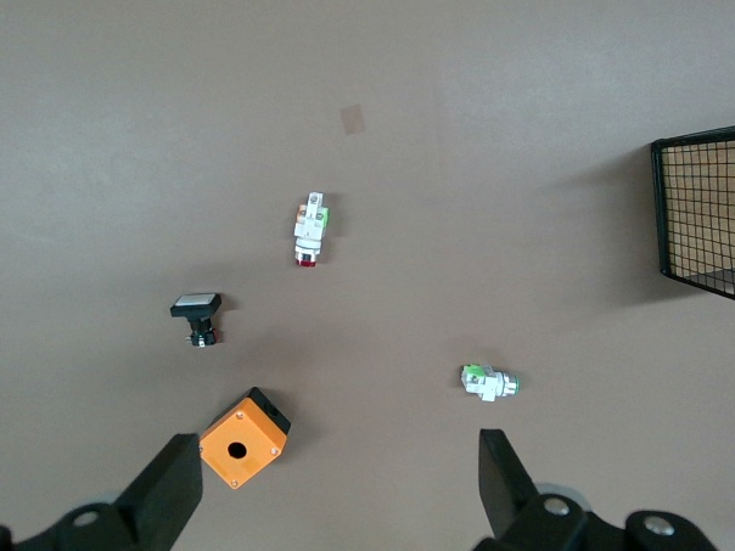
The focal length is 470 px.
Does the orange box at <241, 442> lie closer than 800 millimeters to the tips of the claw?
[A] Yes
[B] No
A
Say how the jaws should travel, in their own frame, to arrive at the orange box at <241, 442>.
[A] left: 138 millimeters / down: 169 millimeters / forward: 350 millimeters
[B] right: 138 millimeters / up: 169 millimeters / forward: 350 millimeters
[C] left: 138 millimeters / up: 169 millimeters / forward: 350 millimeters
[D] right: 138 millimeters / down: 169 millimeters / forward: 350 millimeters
A
